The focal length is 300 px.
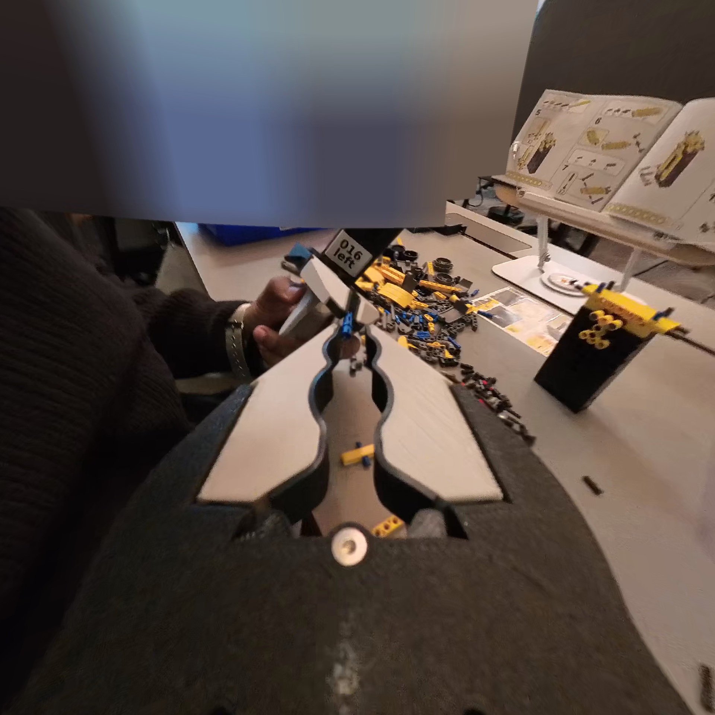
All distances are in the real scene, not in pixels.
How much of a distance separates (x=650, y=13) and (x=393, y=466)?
2.117 ft

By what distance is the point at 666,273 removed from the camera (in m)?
2.45

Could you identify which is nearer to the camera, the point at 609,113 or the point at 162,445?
the point at 162,445

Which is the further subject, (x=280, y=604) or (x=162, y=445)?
(x=162, y=445)

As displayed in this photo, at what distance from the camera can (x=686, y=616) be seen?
19.9 centimetres

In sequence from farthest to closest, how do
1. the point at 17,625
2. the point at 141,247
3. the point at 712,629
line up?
the point at 141,247
the point at 712,629
the point at 17,625

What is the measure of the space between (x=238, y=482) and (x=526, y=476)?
0.213 feet

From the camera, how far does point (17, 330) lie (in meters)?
0.15

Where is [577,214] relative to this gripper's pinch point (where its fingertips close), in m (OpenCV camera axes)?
(0.306, -0.184, 0.263)

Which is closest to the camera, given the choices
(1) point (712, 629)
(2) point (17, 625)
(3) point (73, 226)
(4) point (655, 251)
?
(2) point (17, 625)

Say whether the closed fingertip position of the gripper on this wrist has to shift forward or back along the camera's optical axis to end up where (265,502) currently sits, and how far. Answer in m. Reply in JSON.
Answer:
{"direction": "back", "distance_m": 0.089}

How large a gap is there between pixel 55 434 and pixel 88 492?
0.160 ft

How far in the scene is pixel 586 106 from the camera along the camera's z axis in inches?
16.39

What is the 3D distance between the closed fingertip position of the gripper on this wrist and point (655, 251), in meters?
0.45

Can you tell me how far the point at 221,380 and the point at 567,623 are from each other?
34.7 centimetres

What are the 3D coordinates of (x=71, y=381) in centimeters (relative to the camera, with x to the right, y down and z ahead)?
(-15.8, 1.4, 16.6)

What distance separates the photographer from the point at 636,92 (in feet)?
1.24

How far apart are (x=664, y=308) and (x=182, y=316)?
74.3 centimetres

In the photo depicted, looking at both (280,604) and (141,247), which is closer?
(280,604)

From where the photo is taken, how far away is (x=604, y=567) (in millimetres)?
53

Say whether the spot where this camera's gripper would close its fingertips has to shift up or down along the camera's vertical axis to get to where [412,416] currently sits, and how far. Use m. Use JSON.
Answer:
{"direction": "down", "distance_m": 0.031}

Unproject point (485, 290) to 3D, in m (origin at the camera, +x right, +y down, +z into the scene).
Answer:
(0.221, -0.116, 0.519)

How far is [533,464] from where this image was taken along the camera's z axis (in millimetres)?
71

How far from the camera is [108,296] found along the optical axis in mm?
208

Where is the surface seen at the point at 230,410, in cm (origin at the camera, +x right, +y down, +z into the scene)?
(-3.7, 1.5, 8.6)

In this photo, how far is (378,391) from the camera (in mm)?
108

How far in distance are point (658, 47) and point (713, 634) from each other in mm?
596
